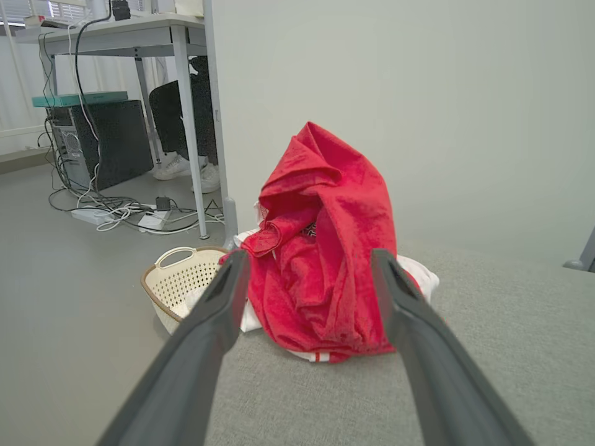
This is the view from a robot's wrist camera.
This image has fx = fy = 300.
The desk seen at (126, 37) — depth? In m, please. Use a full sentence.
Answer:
Measured from the camera, the desk seen at (126, 37) is 1.22 m away.
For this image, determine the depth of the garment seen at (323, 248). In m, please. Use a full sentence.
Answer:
Looking through the camera, the garment seen at (323, 248) is about 0.25 m away.
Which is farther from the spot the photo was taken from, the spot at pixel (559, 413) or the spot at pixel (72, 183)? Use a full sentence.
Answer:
Of the spot at pixel (559, 413) and the spot at pixel (72, 183), the one farther from the camera is the spot at pixel (72, 183).
